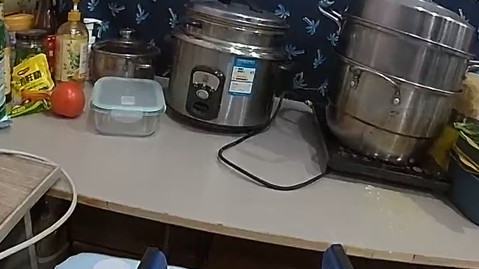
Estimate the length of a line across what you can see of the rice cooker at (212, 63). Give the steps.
Physical span ≈ 22.1 cm
Edges: (173, 60), (278, 70)
Span in pixels = √((278 - 173)² + (70 - 60)²) = 105 px
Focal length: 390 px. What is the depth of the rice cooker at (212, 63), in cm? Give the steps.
Distance from the camera = focal length × physical span / span in pixels = 390 × 22.1 / 105 = 82.1 cm
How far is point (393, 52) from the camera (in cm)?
66.2
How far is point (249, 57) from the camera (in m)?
0.765
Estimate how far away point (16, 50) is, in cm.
77.4
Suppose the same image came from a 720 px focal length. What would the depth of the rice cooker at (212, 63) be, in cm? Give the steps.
Distance from the camera = focal length × physical span / span in pixels = 720 × 22.1 / 105 = 151.5 cm
